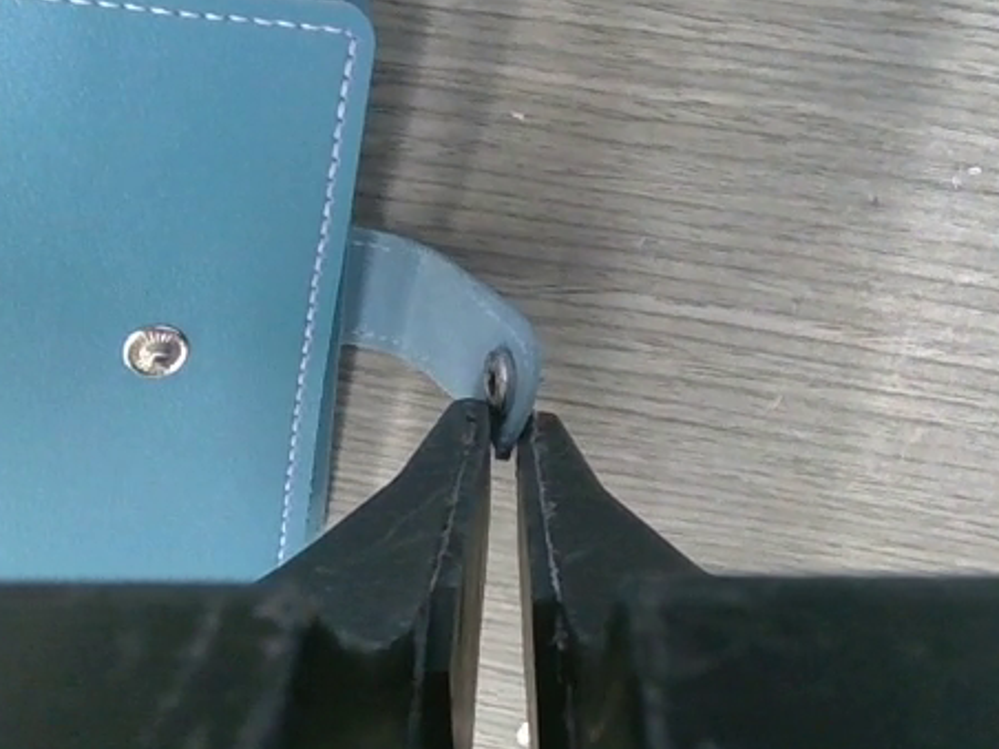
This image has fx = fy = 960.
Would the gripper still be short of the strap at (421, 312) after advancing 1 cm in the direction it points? Yep.
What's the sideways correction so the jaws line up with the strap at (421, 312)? It comes to 1.4 cm left.
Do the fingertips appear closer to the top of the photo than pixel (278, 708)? Yep.
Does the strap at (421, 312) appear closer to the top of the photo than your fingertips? Yep.
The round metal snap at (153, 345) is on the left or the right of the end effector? Left, that's it.
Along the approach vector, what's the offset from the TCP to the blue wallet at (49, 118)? Looks like 1.2 cm.
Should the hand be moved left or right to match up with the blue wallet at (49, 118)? Left, no doubt.
